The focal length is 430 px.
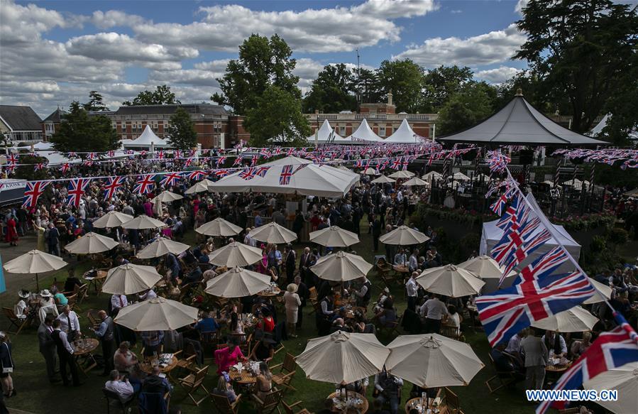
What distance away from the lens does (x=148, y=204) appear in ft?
64.6

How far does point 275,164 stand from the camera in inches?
842

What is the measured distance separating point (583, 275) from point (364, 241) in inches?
550

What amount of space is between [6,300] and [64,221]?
5.65 meters

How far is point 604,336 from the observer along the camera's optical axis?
14.0ft

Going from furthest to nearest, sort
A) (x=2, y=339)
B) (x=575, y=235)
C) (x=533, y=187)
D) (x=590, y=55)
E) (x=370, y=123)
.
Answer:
1. (x=370, y=123)
2. (x=590, y=55)
3. (x=533, y=187)
4. (x=575, y=235)
5. (x=2, y=339)

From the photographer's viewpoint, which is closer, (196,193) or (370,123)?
(196,193)

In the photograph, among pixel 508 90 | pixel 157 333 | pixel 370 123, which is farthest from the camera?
pixel 370 123

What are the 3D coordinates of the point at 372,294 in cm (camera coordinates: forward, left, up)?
(1376, -171, -277)

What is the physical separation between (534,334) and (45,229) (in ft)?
55.0

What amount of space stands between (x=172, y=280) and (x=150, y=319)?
4878 mm

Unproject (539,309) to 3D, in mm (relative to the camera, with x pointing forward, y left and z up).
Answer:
(5562, -2823, -1321)

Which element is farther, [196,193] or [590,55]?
[590,55]

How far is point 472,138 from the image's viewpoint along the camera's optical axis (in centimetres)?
1662

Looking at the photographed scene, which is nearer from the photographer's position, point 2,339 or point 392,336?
point 2,339

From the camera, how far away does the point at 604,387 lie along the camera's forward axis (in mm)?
5750

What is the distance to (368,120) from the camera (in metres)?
64.9

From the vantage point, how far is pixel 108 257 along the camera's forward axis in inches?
619

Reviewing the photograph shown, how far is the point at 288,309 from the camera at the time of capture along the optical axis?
10773mm

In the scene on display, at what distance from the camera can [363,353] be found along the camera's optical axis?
6984 millimetres

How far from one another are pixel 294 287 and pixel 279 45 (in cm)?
5147

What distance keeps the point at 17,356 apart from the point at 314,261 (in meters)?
7.82

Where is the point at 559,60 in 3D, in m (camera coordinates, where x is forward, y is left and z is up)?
(37.59, -20.87, 12.68)
